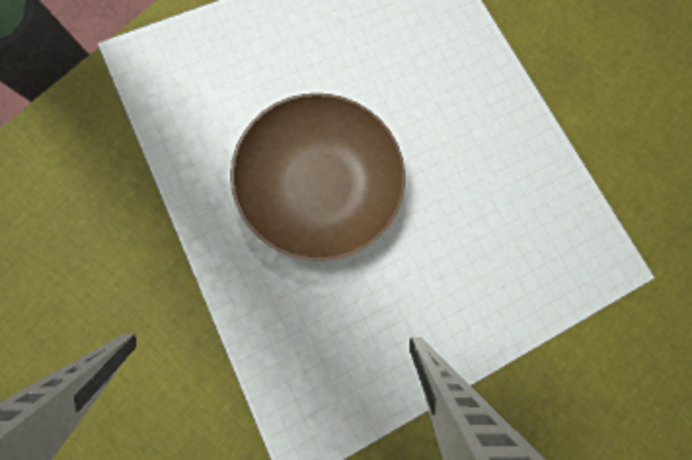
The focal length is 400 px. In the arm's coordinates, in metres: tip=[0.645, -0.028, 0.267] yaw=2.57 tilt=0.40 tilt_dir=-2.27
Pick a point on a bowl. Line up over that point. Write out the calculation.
Bowl: at (318, 176)
Where the gripper would land: (293, 311)
Gap right in the picture: about 0.019 m
Gap up in the picture: about 0.123 m
Picture right, in the arm's axes = (cos(yaw), sin(yaw)) = (cos(2.57), sin(2.57)) = (-0.841, 0.541)
Picture up, in the arm's axes = (-sin(yaw), cos(yaw)) = (-0.541, -0.841)
Move = gap right * picture right + gap up * picture up = 0.019 * (-0.841, 0.541) + 0.123 * (-0.541, -0.841) = (-0.083, -0.093) m
Target = tip + move = (0.645, -0.028) + (-0.083, -0.093) = (0.562, -0.121) m
Length of the move = sqrt((-0.083)^2 + (-0.093)^2) = 0.125 m
Already lined up (within 0.02 m)? 0.125 >= 0.02, so no
